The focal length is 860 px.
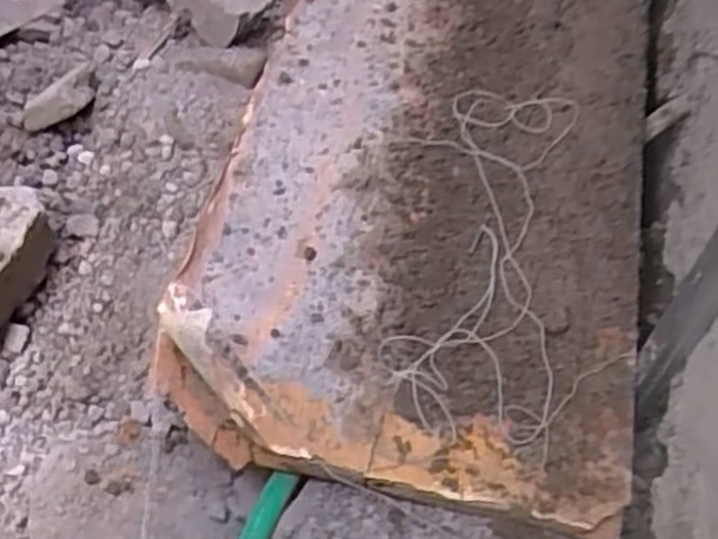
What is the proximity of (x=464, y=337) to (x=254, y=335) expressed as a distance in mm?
170

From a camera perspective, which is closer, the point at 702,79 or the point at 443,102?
the point at 702,79

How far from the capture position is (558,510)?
0.622 meters

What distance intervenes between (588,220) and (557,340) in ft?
0.421

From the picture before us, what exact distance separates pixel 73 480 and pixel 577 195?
503 mm

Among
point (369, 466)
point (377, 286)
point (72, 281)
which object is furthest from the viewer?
point (72, 281)

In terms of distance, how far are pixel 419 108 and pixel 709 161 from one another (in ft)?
0.914

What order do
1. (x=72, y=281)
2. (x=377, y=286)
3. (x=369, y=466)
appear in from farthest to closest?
1. (x=72, y=281)
2. (x=377, y=286)
3. (x=369, y=466)

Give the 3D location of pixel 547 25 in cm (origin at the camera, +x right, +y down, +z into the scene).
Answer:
(19.5, -25.2, 89.4)

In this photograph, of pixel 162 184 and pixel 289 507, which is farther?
pixel 162 184

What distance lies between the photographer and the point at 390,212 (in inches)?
30.66

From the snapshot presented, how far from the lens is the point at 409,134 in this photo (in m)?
0.830

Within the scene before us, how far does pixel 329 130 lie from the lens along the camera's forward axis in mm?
828

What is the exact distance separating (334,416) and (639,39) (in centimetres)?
52.7

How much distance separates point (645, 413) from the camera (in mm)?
714

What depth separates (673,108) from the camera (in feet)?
2.823

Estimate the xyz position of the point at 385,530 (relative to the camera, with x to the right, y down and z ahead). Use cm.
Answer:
(2.0, 19.2, 63.4)

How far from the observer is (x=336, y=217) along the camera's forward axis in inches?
30.25

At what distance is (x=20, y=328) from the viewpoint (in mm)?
792

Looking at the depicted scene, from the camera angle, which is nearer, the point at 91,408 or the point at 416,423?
the point at 416,423

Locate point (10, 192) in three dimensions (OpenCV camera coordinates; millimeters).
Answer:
(-322, -71, 790)

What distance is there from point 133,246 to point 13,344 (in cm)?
14.8

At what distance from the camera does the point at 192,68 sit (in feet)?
3.243
